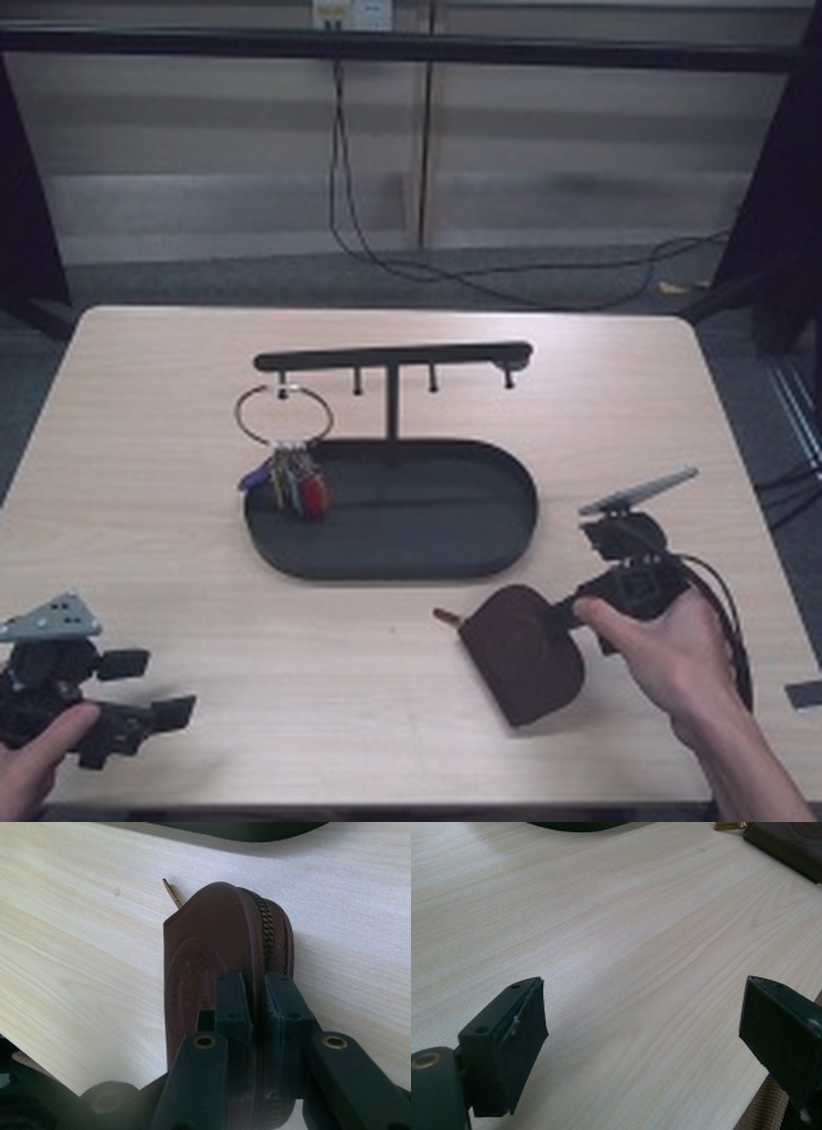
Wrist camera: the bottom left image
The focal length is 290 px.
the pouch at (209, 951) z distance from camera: 140 millimetres
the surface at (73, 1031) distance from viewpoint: 228 millimetres
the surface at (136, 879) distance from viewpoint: 204 millimetres
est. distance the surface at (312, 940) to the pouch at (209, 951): 56 millimetres
